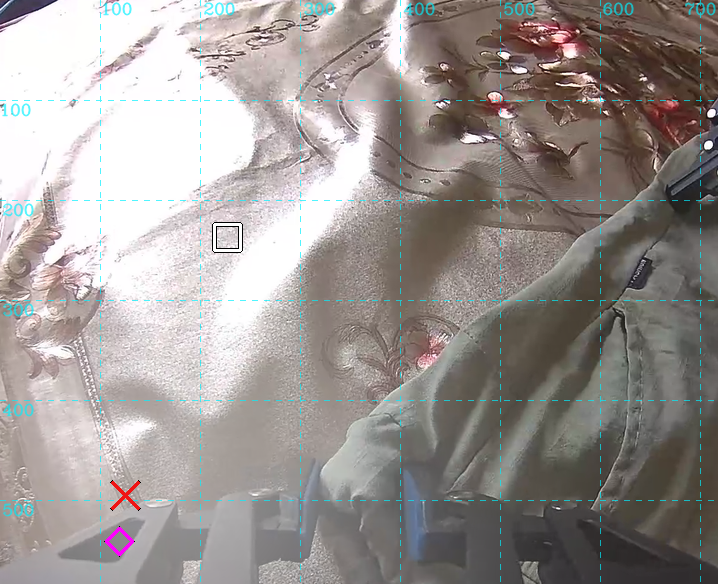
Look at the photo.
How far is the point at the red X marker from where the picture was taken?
15.0 cm
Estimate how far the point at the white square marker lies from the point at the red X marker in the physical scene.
12.7 cm
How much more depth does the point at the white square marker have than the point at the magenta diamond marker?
15.2 cm
